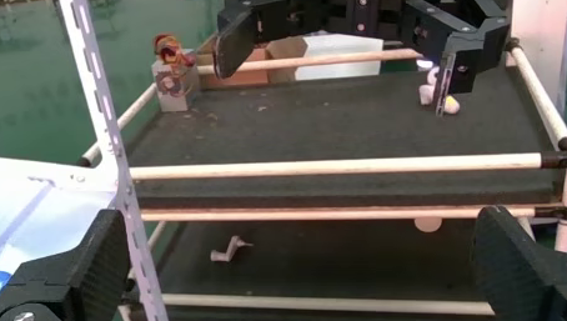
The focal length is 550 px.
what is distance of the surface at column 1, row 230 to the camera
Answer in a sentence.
The camera is 0.58 meters from the surface at column 1, row 230.
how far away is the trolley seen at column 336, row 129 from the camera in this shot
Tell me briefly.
Around 1.37 meters.
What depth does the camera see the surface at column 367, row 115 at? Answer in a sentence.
It's about 1.43 meters away.
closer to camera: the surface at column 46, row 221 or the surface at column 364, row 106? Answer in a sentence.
The surface at column 46, row 221 is closer to the camera.
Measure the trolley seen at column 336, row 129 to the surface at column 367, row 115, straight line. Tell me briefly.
Somewhere around 0.11 meters.
